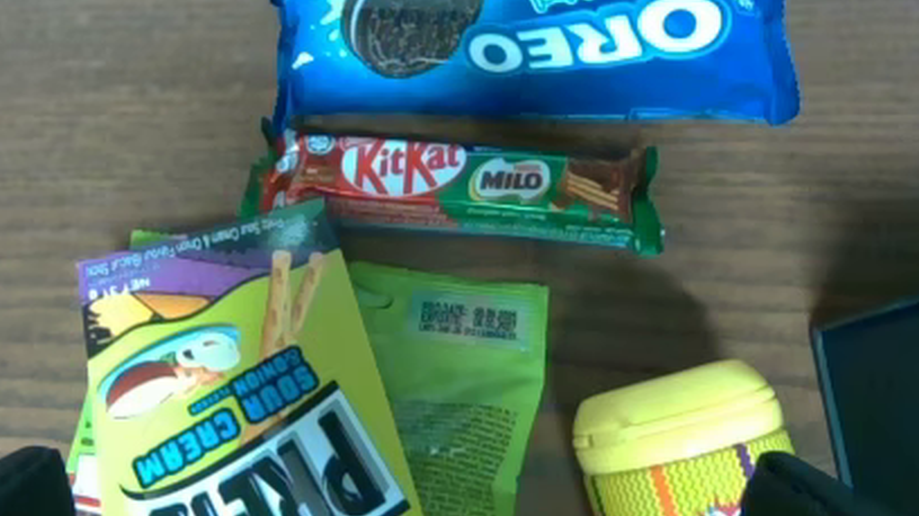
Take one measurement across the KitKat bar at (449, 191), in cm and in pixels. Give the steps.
Physical size: about 13.5 cm
Endpoints: (250, 182), (652, 202)
Size in pixels = sqrt((652 - 250)^2 + (202 - 182)^2) = 402 px
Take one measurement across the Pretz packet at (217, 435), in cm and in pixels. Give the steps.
Physical size: about 7.9 cm
Endpoints: (99, 448), (390, 417)
Size in pixels = sqrt((390 - 99)^2 + (448 - 417)^2) = 293 px
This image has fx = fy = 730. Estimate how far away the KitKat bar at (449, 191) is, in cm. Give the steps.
Depth = focal length * physical size / size in pixels = 730 * 13.5 / 402 = 24.5 cm
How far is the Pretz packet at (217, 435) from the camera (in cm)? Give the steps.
Depth = focal length * physical size / size in pixels = 730 * 7.9 / 293 = 19.7 cm
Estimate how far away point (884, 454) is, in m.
0.216
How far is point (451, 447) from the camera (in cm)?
22.2
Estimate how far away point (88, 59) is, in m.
0.274
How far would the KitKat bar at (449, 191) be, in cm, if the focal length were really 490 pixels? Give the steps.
Depth = focal length * physical size / size in pixels = 490 * 13.5 / 402 = 16.5 cm
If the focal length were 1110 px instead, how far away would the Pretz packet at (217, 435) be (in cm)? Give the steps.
Depth = focal length * physical size / size in pixels = 1110 * 7.9 / 293 = 29.9 cm
